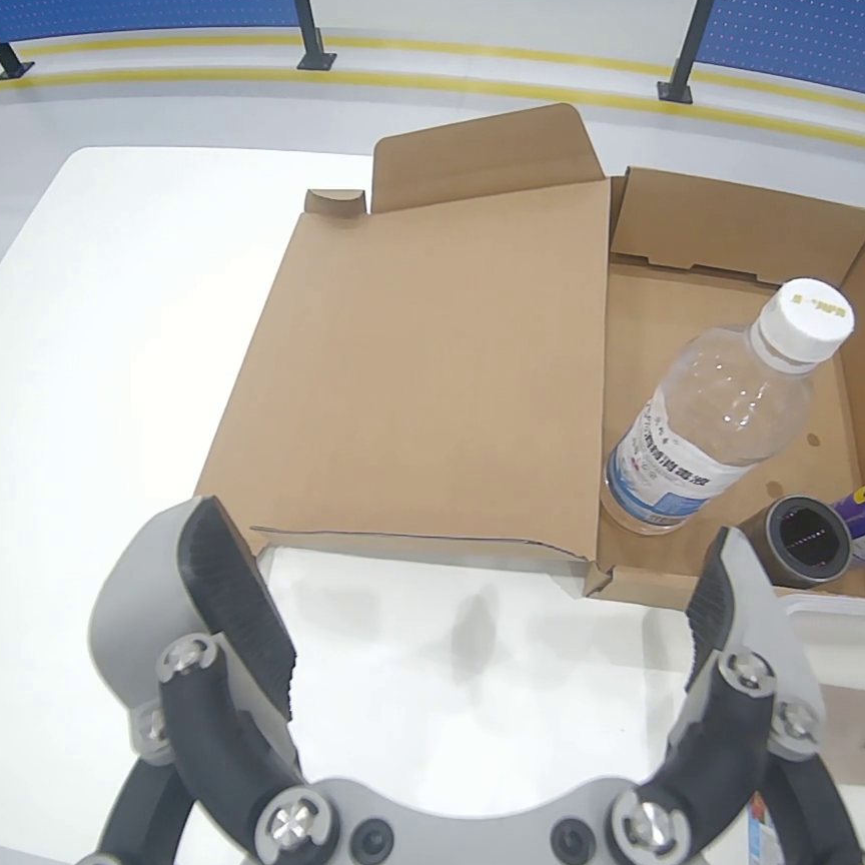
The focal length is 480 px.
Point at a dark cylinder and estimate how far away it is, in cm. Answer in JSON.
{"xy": [799, 539], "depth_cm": 27.2}
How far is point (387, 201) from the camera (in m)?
0.405
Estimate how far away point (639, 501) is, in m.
0.285
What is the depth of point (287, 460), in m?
0.329
